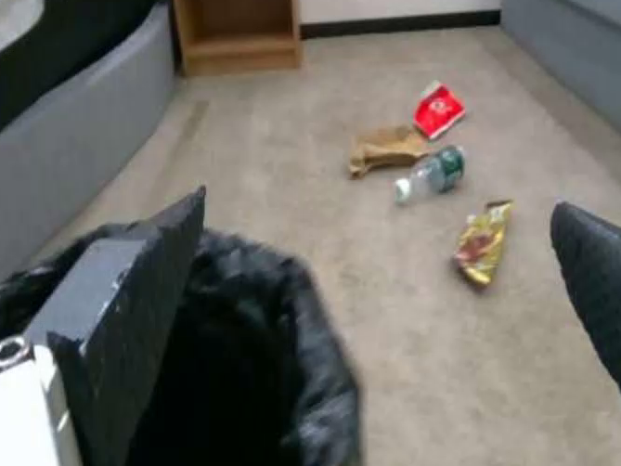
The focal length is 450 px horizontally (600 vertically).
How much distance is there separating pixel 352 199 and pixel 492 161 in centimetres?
33.8

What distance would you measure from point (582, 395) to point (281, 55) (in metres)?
1.254

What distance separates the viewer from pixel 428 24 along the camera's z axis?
1801 millimetres

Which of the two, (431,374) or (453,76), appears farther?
(453,76)

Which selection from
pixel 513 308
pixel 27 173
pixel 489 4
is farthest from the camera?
pixel 489 4

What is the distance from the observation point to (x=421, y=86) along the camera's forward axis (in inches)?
52.88

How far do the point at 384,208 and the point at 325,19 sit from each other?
3.599ft

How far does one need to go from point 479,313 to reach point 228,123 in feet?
2.662

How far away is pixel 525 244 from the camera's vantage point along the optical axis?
2.529 feet

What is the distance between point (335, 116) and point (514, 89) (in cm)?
53.8

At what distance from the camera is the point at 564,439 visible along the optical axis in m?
0.509

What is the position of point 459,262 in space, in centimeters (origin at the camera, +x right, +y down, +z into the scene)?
(24.5, 3.5, 72.6)

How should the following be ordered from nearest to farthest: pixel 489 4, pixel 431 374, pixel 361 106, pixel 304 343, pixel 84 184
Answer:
1. pixel 304 343
2. pixel 431 374
3. pixel 84 184
4. pixel 361 106
5. pixel 489 4

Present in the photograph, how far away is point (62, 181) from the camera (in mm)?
910

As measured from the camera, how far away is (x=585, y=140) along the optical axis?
102.0 cm

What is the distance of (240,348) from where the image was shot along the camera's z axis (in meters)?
0.327

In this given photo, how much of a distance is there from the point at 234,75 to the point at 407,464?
1252mm

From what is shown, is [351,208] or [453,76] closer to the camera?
[351,208]

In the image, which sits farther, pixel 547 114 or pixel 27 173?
pixel 547 114

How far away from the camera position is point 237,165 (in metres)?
1.061

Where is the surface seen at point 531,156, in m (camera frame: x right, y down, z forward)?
(0.503, -0.131, 0.991)

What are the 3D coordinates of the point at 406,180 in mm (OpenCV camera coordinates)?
(187, -77, 870)

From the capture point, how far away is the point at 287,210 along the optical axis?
913mm
